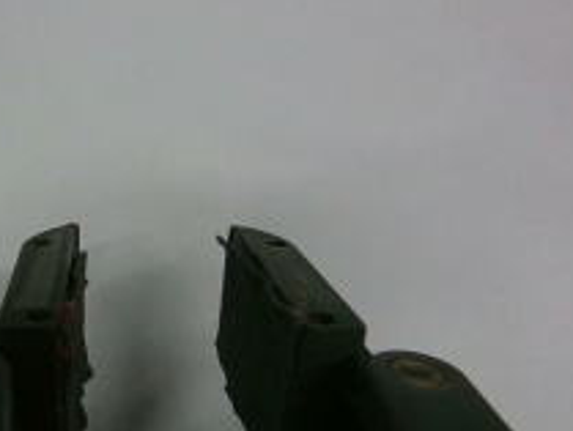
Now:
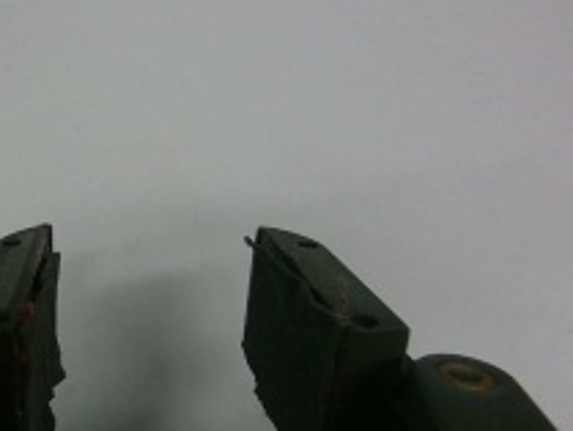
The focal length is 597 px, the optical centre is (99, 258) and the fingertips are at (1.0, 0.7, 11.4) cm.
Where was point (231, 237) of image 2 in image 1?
[210, 231]
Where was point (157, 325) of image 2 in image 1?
[147, 321]
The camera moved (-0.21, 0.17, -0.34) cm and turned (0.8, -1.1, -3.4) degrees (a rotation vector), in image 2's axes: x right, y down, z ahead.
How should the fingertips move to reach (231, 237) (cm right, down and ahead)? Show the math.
Match in image 1: (210, 231)
Lens distortion: small
Corrected for the turn = (210, 231) rotated by (-0.8, 1.1, 3.4) degrees = (223, 246)
Parallax in y = 246 − 237 = 9 px, too small to triangulate
Depth ≈ 14.5 cm
Right of the camera = (x − centre x) × depth ÷ focal length = (231 − 99) × 14.5 ÷ 597 = 3.2 cm
Down from the camera = (y − centre y) × depth ÷ focal length = (237 − 258) × 14.5 ÷ 597 = -0.5 cm
Offset = (right, down, depth) − fingertips = (3.2, -0.5, 14.5) − (1.0, 0.7, 11.4) = (2.2, -1.2, 3.1) cm
If I closed now, would that point be between the fingertips? no
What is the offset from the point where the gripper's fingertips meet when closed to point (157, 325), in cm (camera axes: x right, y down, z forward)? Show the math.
Match in image 1: (147, 321)
Lens distortion: small
Corrected for the turn = (147, 321) rotated by (-0.8, 1.1, 3.4) degrees = (155, 333)
Parallax in y = 333 − 325 = 8 px, too small to triangulate
Depth ≈ 13.5 cm
Right of the camera = (x − centre x) × depth ÷ focal length = (157 − 99) × 13.5 ÷ 597 = 1.3 cm
Down from the camera = (y − centre y) × depth ÷ focal length = (325 − 258) × 13.5 ÷ 597 = 1.5 cm
Offset = (right, down, depth) − fingertips = (1.3, 1.5, 13.5) − (1.0, 0.7, 11.4) = (0.3, 0.8, 2.1) cm
If I closed now, would that point be between the fingertips? no
